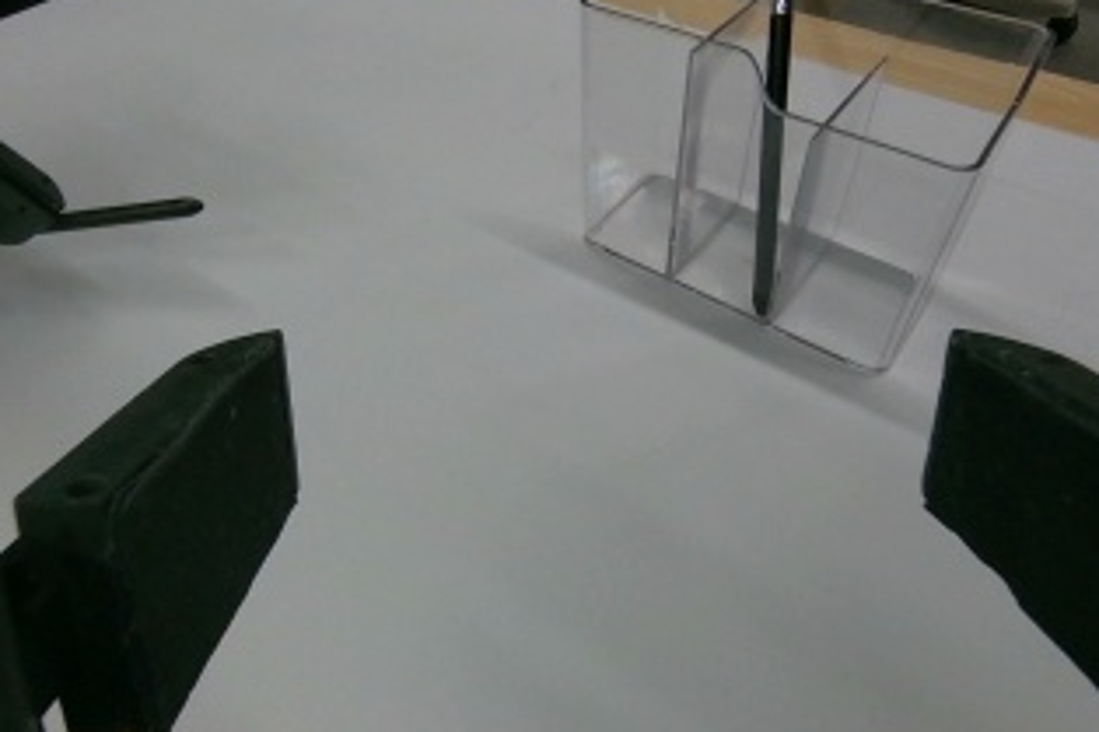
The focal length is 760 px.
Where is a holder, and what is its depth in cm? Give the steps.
Location: (911, 68)
Endpoints: (587, 30), (968, 206)
Span in the image = sqrt((968 - 587)**2 + (206 - 30)**2) = 420 px
Real span ~ 12.4 cm
Distance = focal length * real span / span in the image = 760 * 12.4 / 420 = 22.4 cm
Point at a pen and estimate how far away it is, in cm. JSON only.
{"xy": [782, 8], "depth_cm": 24.6}
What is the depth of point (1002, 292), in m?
0.281
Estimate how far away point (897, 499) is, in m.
0.224
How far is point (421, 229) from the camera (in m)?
0.322
